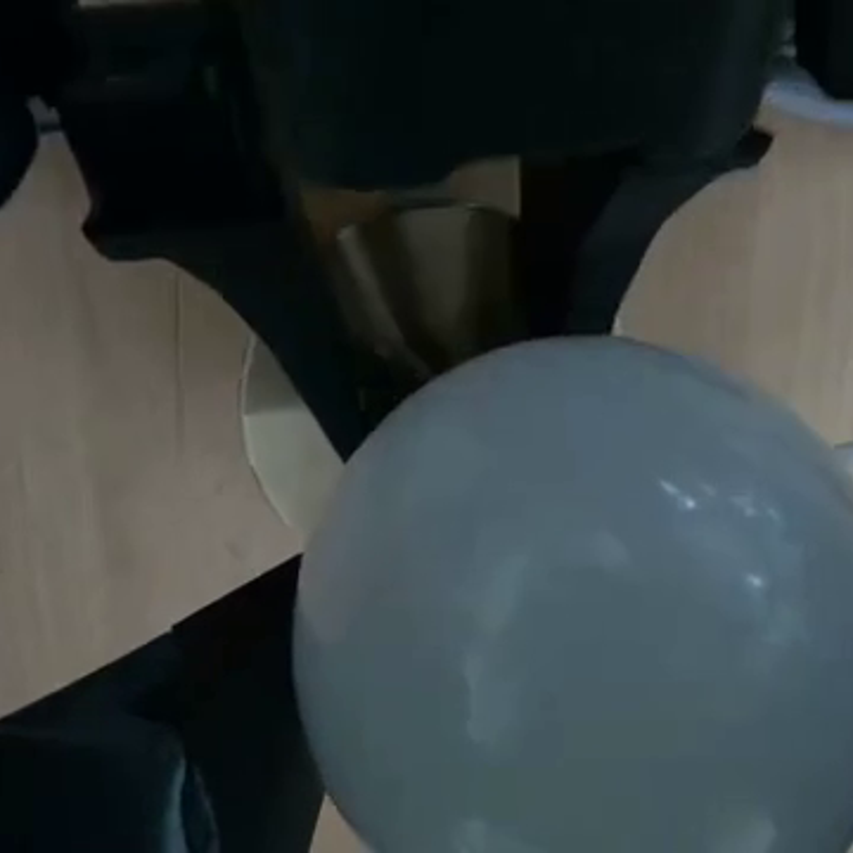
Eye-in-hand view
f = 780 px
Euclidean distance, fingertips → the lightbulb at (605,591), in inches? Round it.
2 inches
